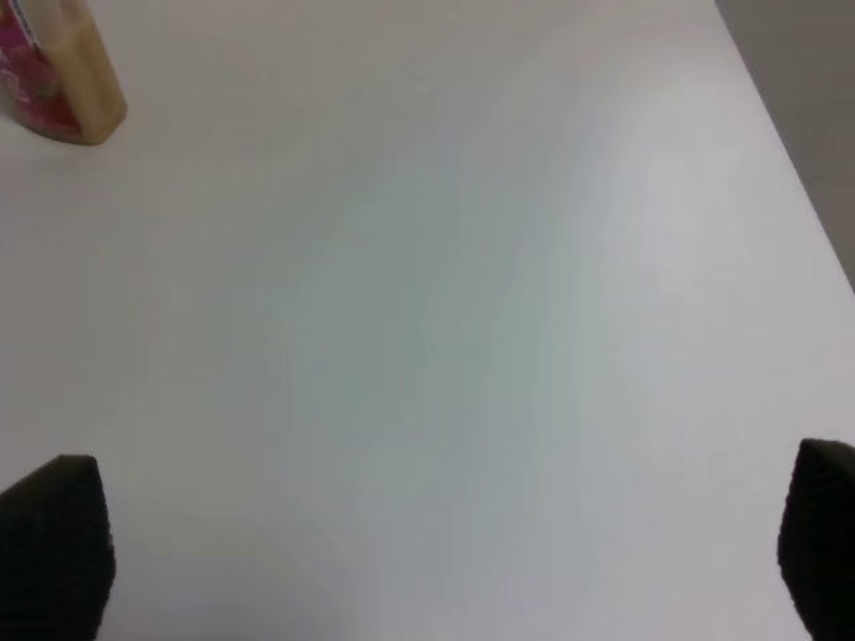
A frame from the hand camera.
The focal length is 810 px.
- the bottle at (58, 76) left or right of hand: left
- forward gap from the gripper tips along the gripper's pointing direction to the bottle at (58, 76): 305 mm
